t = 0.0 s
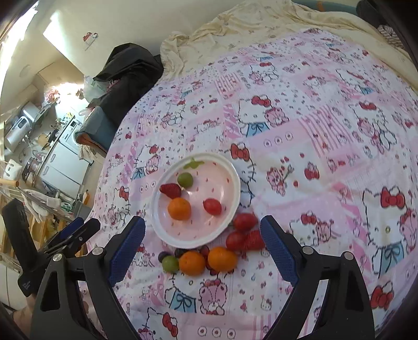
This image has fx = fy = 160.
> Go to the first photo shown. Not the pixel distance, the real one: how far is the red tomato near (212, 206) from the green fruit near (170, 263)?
Approx. 12.7 cm.
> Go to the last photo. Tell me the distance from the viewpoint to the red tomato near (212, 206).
Approx. 27.3 cm.
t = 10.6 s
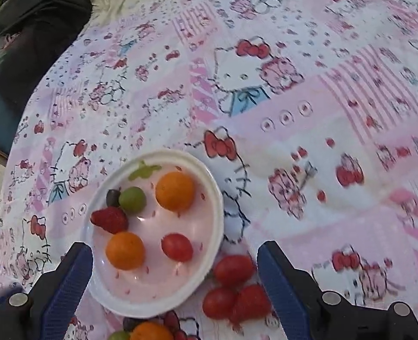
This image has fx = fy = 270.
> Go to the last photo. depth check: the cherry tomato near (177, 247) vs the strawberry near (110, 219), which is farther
The strawberry.
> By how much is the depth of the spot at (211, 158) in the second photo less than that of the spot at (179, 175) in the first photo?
4.6 cm.
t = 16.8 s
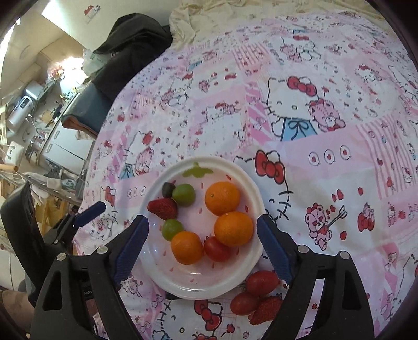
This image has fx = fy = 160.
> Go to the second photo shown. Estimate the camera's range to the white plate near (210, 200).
Approx. 26.9 cm.
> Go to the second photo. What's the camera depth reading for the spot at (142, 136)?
Approx. 36.2 cm.
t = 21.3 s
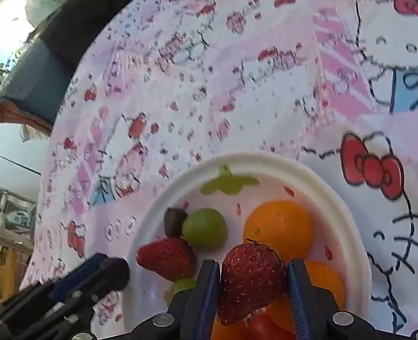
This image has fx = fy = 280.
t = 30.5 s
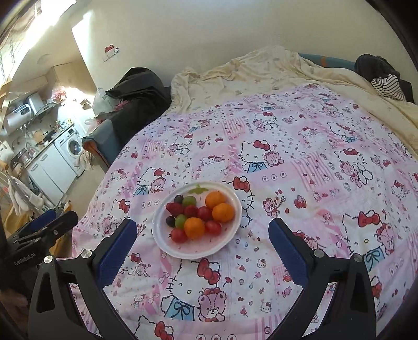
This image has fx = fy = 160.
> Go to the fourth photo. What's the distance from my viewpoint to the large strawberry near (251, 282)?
Approx. 11.1 cm.
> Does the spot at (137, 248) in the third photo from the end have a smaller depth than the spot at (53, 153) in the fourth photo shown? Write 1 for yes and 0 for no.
1
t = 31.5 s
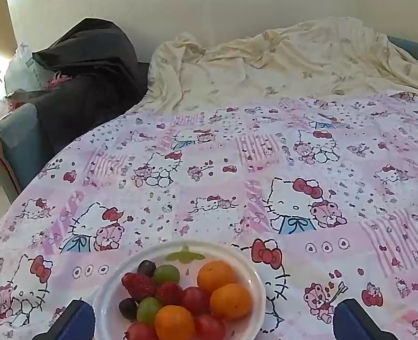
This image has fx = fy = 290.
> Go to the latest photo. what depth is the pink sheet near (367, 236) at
Approx. 33.1 cm.
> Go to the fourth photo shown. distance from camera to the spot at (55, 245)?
Approx. 34.7 cm.
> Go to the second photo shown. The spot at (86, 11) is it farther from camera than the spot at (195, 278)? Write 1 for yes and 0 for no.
1
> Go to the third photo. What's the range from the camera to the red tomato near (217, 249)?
Approx. 17.2 cm.
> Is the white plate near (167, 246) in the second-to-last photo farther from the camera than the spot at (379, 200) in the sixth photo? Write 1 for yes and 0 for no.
0
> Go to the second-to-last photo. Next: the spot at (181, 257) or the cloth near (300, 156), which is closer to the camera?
The spot at (181, 257).
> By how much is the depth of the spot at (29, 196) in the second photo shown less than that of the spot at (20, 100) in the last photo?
33.5 cm.
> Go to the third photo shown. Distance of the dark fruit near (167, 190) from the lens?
Approx. 24.3 cm.
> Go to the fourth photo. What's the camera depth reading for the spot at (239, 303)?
Approx. 11.1 cm.
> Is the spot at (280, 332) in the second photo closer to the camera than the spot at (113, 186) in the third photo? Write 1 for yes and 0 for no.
1
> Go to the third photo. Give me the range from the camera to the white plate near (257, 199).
Approx. 17.1 cm.
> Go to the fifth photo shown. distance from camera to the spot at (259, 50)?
Approx. 111.0 cm.
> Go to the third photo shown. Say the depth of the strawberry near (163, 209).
Approx. 22.5 cm.
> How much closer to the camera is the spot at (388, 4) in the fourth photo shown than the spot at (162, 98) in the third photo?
21.4 cm.
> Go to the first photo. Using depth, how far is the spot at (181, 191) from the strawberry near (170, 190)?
Approx. 3.0 cm.
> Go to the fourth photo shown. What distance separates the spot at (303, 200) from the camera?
Approx. 16.6 cm.
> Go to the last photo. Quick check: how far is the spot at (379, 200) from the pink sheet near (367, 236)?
Approx. 9.3 cm.
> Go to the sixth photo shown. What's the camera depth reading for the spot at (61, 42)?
Approx. 116.5 cm.
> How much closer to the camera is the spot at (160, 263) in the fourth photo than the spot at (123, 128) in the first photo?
34.6 cm.
